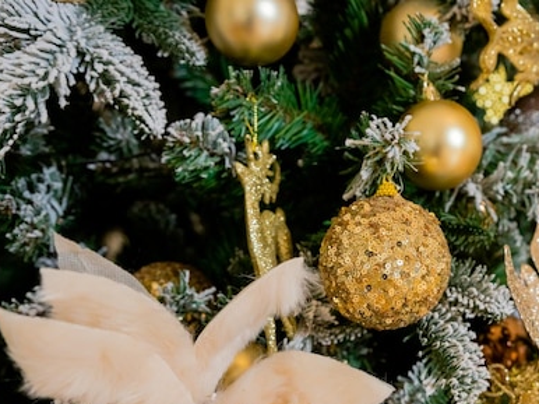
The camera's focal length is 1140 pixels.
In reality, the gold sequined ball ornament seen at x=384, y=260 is 3.0 inches wide.
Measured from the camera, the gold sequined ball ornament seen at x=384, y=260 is 25.9 inches away.
